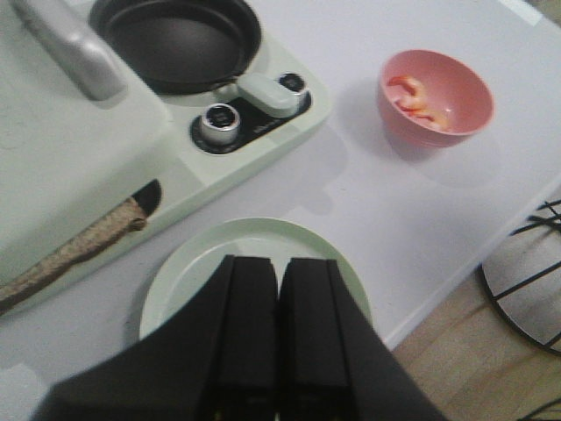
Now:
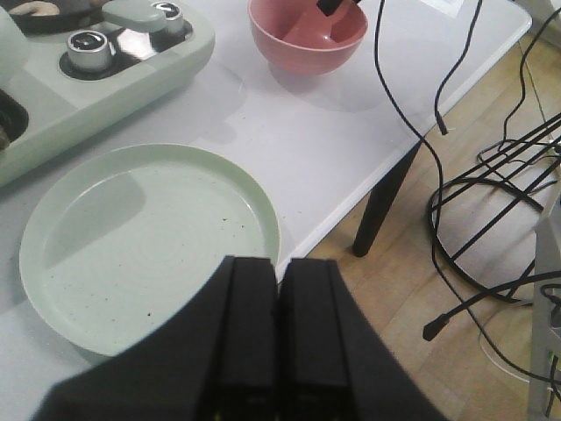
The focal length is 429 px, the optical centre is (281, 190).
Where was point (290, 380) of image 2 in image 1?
on the gripper
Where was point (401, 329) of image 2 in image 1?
[433, 361]
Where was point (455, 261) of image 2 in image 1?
[499, 301]
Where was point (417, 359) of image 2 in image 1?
[446, 394]
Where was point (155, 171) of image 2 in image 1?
[260, 242]
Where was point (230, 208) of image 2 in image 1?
hidden
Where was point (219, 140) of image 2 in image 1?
[318, 212]
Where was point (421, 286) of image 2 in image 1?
[459, 321]
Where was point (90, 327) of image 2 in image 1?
hidden
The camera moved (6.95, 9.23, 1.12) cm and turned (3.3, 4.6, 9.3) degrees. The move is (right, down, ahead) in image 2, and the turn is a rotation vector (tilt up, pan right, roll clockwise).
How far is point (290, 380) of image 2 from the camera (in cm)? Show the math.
Match in image 1: it moves with the camera, so can't triangulate
Estimated depth ≈ 7.2 cm
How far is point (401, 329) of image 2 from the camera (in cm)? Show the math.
Match in image 1: (433, 361)
Lens distortion: small
Without the rotation = (433, 361) rotated by (-3.3, -4.6, -9.3) degrees = (426, 361)
Parallax in y = 361 - 329 = 32 px
Pixels from centre = 361 - 190 = 171 px
Depth = (focal length * move down - pixels from centre * move ahead) / parallax = (429 * 9.23 - 171 * 1.12) / 32 = (3959.67 - 191.52) / 32 = 3768.15 / 32 = 117.8 cm
